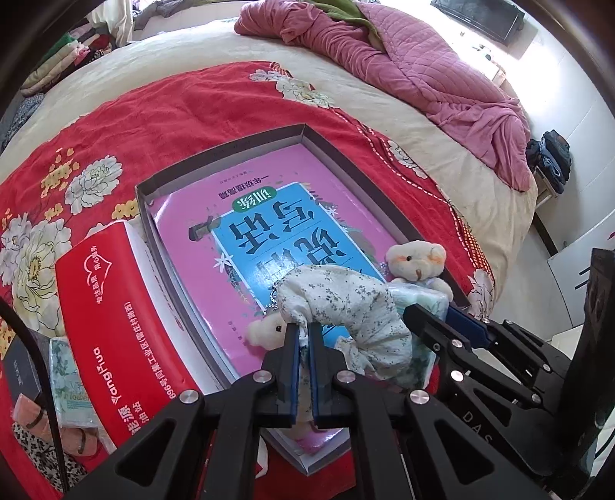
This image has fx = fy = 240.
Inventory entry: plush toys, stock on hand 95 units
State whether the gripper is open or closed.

Closed, or nearly so

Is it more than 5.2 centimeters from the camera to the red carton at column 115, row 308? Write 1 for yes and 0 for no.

1

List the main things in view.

A red box, a shallow grey box with a purple book in it, plush toys, a floral-print cloth, a pink blanket and a black gripper are in view.

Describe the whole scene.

A black robotic gripper reaches over a shallow grey box holding a purple book with Chinese writing, with a pale printed cloth at its fingertips and plush toys nearby. The box sits on a red floral cloth spread over a cream-coloured surface, next to a red and white box and some small packages. A pink blanket lies bunched up at the back.

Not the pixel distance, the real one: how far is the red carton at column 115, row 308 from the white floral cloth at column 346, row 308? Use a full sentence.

The red carton at column 115, row 308 and the white floral cloth at column 346, row 308 sit about 13.0 centimeters from each other.

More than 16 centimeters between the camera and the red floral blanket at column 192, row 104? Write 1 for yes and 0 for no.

1

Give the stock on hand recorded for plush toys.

The recorded stock on hand for plush toys is 95 units.

